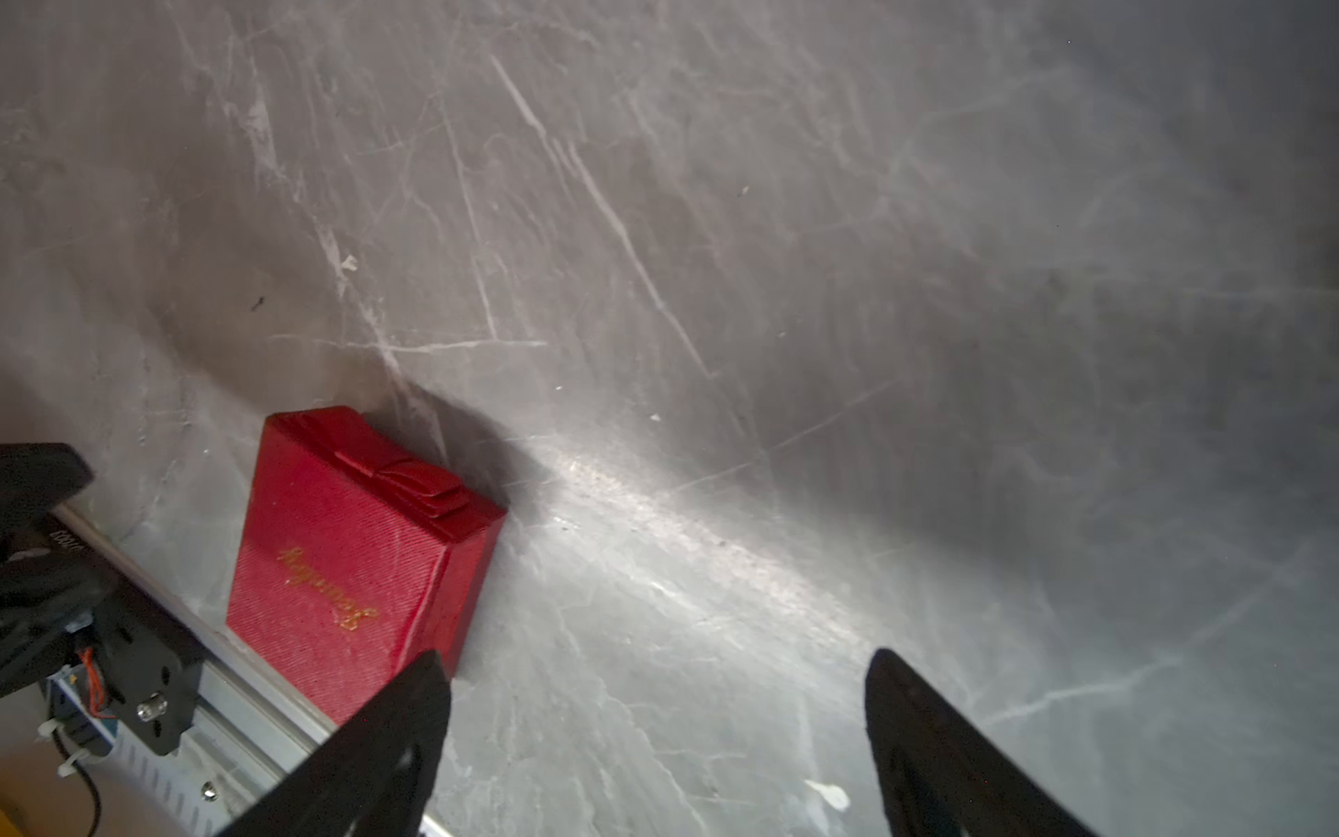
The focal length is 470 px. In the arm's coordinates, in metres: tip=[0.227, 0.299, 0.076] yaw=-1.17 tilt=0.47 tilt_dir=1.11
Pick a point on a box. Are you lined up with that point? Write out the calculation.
Box: pixel (347, 552)
Where the gripper would land: (716, 552)
Gap right in the image ≈ -0.117 m
Gap up in the image ≈ -0.002 m
Image right, in the arm's axes = (cos(yaw), sin(yaw)) = (cos(-1.17), sin(-1.17)) = (0.390, -0.921)
Image up, in the arm's axes = (-sin(yaw), cos(yaw)) = (0.921, 0.390)
Move = gap right · image right + gap up · image up = -0.117 · (0.390, -0.921) + (-0.002) · (0.921, 0.390) = (-0.047, 0.107) m
Target = tip + move = (0.227, 0.299) + (-0.047, 0.107) = (0.180, 0.406) m
Length of the move = √((-0.047)² + 0.107²) = 0.117 m
Lined up (within 0.02 m)? 0.117 ≥ 0.02, so no
